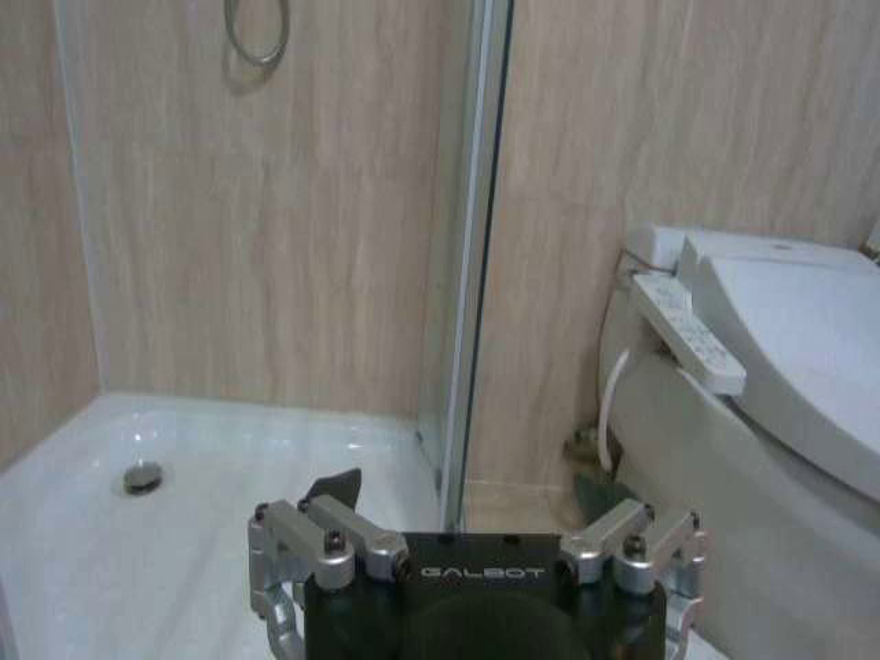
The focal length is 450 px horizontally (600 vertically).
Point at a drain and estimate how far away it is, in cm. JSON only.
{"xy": [142, 479], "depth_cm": 93.9}
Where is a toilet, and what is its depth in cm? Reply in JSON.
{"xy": [770, 343], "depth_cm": 69.7}
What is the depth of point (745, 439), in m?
0.694
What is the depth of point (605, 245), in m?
1.118
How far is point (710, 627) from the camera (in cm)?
81.1
